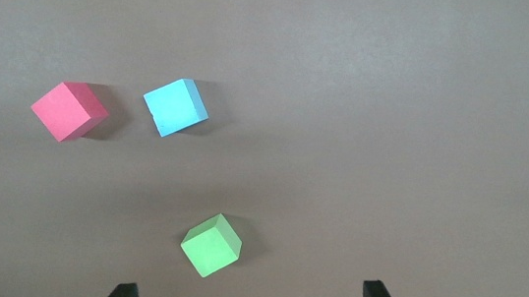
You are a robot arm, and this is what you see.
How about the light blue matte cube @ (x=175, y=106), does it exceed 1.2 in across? Yes.
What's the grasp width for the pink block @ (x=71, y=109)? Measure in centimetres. 7.7 cm.
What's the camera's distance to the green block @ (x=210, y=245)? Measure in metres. 0.533 m.
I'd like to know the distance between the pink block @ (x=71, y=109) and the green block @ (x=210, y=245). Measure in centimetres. 26.3 cm.
